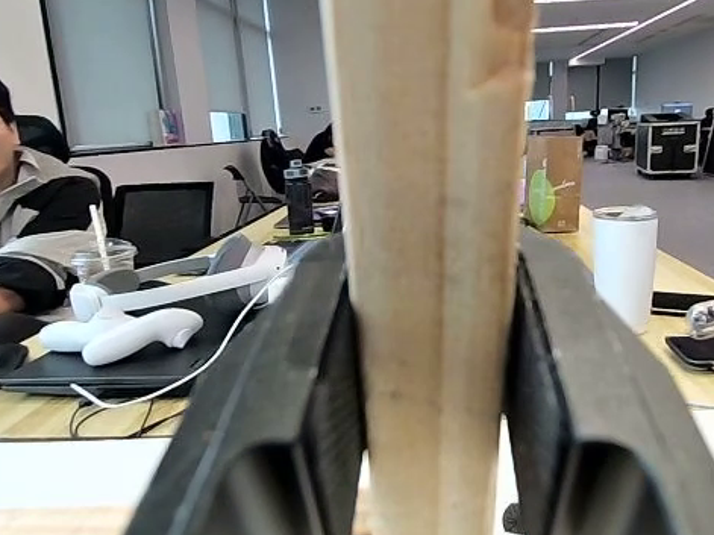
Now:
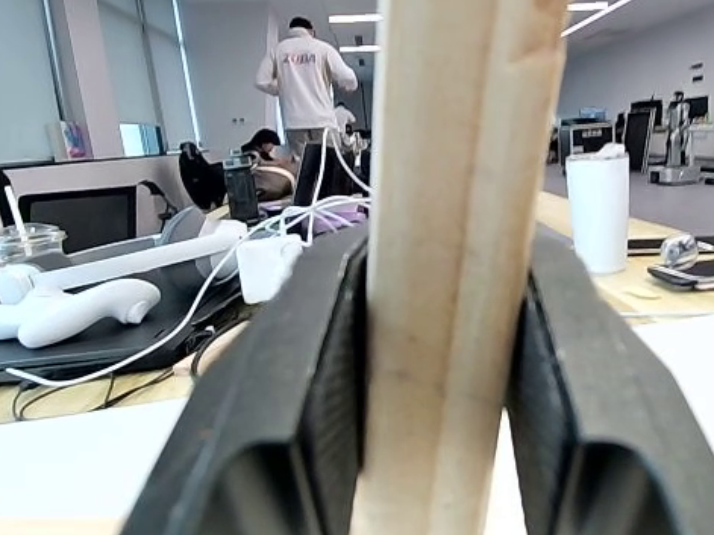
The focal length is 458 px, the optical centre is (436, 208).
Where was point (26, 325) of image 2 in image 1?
[90, 344]
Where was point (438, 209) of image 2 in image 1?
moved
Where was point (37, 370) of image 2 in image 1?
[93, 388]
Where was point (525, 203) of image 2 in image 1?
moved
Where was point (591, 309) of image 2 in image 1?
on the gripper
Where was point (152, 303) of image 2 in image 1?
[195, 330]
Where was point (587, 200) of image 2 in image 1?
[610, 258]
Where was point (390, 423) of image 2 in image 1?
moved
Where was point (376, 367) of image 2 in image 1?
on the gripper
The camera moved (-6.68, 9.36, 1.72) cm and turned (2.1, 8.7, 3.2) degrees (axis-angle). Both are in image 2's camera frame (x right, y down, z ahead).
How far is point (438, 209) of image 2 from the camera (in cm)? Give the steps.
In image 1: it moved, so can't triangulate
Estimated depth ≈ 6.4 cm
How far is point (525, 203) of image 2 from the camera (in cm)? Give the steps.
In image 1: it moved, so can't triangulate
Estimated depth ≈ 6.5 cm
